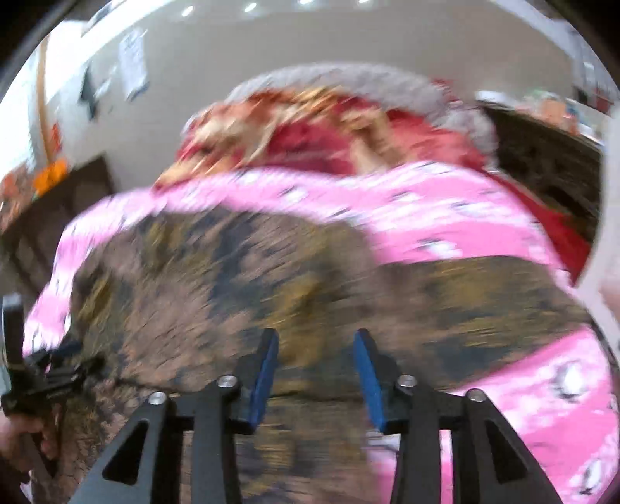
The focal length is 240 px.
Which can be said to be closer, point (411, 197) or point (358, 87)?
point (411, 197)

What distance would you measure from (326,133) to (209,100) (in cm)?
83.3

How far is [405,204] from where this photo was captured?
332mm

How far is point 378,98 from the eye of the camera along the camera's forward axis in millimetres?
691

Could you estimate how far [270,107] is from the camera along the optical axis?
61.7cm

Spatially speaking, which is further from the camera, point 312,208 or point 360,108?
point 360,108

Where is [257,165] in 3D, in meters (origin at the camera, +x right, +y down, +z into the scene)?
(-0.153, -0.298, 0.624)

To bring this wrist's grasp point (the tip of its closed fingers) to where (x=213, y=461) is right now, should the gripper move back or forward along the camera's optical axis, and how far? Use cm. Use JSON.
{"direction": "back", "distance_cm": 9.3}

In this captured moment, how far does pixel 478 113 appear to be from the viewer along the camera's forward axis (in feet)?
2.310

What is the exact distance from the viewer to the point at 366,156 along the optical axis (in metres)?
0.634

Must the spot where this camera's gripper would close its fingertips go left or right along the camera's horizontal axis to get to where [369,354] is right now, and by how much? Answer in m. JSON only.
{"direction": "right", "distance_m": 0.022}

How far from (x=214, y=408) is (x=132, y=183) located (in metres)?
1.878

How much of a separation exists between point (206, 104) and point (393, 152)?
101.9 centimetres

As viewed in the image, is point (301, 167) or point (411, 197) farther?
point (301, 167)

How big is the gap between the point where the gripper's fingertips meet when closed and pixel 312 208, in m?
0.234

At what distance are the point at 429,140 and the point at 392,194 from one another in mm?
519

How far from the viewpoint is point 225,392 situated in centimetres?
6.2

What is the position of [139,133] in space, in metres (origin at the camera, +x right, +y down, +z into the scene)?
(-1.064, -0.849, 1.008)

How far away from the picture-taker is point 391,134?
66.0 cm

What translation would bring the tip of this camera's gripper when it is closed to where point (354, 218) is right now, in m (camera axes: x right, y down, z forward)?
(0.055, -0.105, 0.176)

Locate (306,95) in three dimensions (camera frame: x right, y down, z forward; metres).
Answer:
(-0.018, -0.602, 0.667)

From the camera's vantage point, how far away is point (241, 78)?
2.871ft

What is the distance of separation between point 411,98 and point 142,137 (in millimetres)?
1492

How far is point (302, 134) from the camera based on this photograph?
63.0 centimetres

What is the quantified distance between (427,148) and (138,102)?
1.516 m
